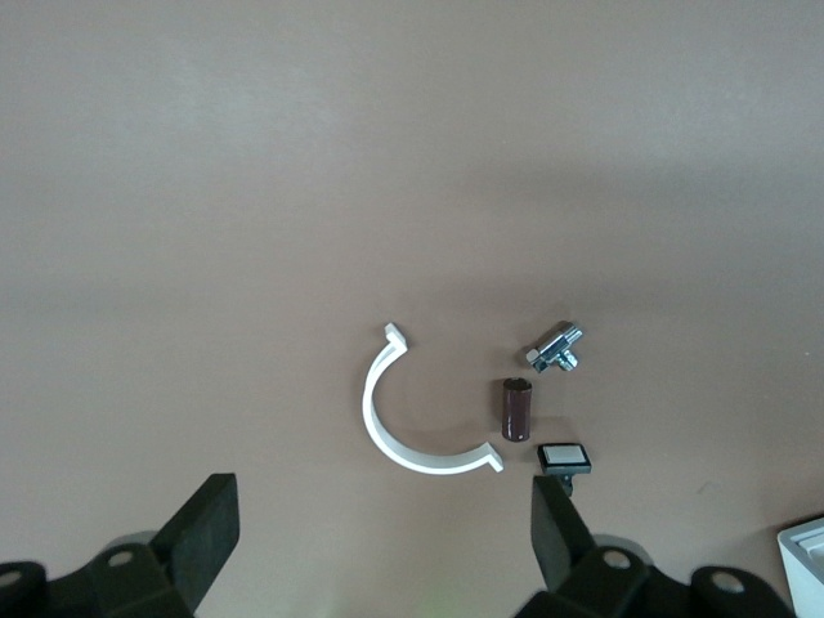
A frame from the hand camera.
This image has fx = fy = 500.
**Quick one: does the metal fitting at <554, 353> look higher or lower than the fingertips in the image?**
higher

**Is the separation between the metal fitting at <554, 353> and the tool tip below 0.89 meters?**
yep

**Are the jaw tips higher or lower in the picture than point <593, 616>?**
higher

